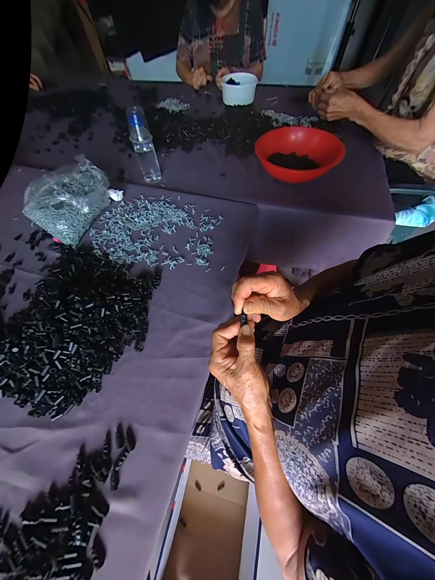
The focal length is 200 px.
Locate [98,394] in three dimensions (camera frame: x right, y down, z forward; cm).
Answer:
(-20.9, 18.4, 35.1)

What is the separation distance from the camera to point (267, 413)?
246mm

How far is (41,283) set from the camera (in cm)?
46.2

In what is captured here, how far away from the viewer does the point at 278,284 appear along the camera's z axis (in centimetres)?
26.2

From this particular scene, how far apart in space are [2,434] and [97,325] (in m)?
0.22

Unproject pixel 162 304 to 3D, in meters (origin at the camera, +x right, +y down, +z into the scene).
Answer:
(-0.118, 0.032, 0.431)

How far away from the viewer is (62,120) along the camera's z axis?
900 mm

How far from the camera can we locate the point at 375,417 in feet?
0.54

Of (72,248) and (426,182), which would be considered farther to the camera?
(426,182)

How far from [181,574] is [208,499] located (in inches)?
7.21

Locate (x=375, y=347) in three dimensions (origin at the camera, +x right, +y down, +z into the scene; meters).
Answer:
(0.154, 0.056, 0.195)

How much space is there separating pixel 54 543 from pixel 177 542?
60.5 cm

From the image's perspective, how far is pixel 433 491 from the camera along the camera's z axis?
0.13m

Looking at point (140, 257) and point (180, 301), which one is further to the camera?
point (140, 257)

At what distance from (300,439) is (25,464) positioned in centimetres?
41.1

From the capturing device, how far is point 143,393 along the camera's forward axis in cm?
34.9

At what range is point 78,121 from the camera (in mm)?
885

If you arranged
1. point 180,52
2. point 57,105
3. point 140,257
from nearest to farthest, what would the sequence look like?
point 140,257 < point 57,105 < point 180,52

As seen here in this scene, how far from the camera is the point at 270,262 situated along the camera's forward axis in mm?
794

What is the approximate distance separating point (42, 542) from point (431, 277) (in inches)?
22.10

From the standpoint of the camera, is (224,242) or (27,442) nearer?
(27,442)

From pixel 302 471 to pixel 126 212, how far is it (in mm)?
652

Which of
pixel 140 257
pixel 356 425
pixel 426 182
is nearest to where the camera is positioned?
pixel 356 425
